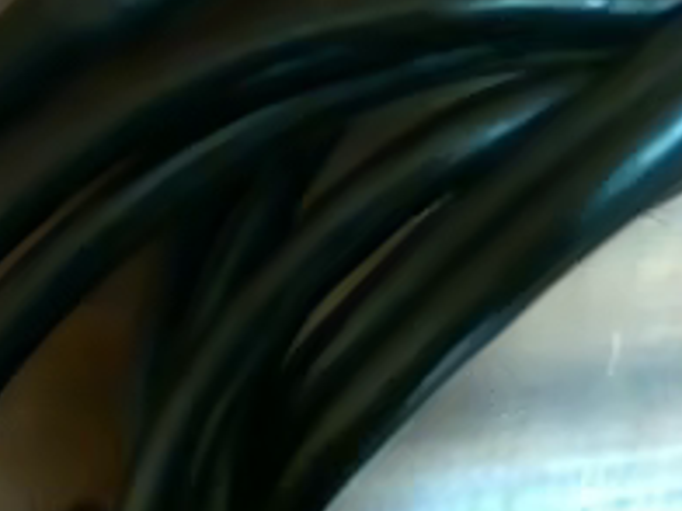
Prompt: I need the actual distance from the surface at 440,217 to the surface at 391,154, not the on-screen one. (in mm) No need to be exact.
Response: 6 millimetres

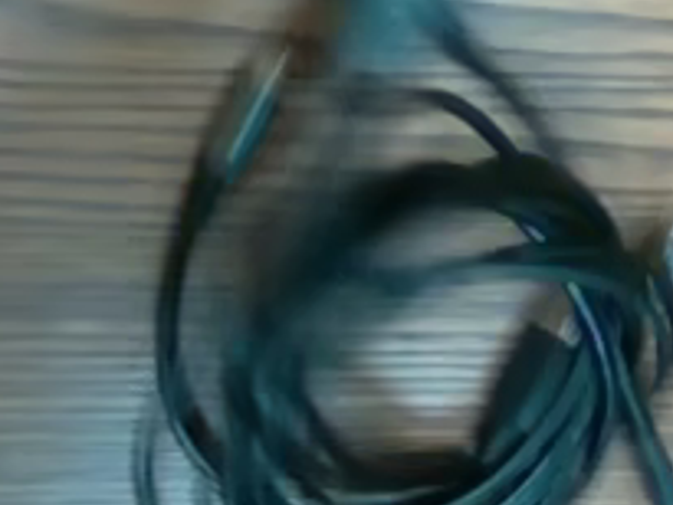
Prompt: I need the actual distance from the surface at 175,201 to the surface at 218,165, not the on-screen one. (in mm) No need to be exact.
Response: 13 millimetres

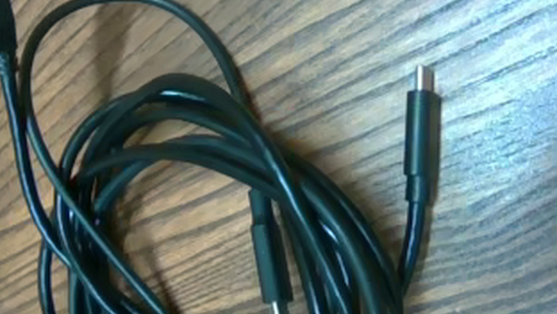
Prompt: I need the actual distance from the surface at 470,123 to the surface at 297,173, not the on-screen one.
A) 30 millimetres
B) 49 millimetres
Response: B

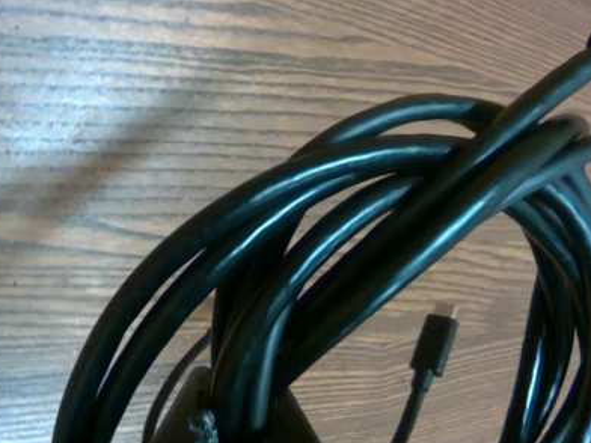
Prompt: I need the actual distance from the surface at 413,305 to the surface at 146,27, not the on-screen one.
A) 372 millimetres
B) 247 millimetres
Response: B

